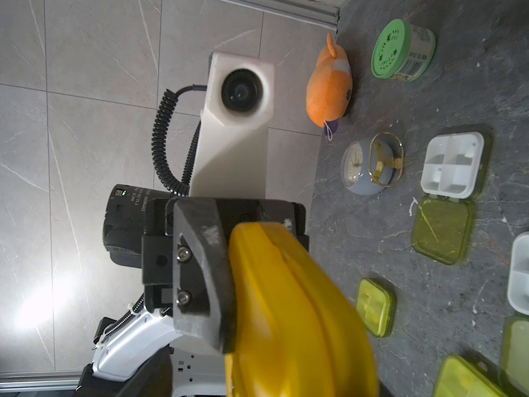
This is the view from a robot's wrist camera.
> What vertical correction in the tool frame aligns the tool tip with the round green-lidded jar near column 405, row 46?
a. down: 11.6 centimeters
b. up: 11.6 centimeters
b. up: 11.6 centimeters
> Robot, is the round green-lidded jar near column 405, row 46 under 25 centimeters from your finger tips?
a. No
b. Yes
a. No
